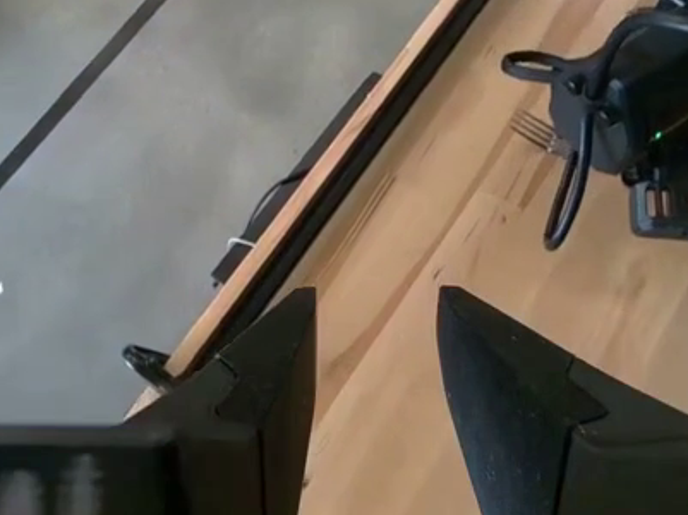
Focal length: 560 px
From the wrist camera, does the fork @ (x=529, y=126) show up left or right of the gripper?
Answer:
right
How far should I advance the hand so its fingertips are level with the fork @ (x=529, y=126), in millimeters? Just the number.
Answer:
409
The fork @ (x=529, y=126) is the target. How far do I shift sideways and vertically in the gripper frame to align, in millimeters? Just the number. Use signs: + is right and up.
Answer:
(167, -39)
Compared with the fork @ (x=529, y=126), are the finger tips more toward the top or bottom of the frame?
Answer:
bottom
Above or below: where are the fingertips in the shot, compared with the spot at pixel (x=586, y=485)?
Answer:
above
